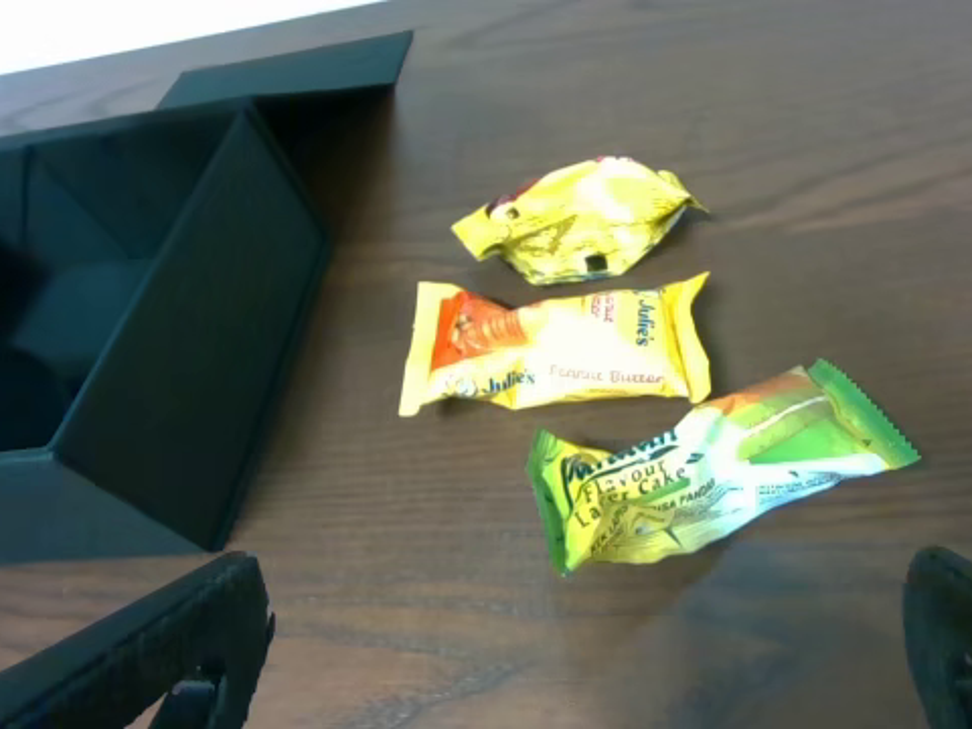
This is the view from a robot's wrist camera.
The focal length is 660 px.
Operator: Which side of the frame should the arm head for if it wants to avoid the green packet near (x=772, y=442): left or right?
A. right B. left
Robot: B. left
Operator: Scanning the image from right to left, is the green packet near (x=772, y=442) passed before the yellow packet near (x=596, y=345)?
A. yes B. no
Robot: A. yes
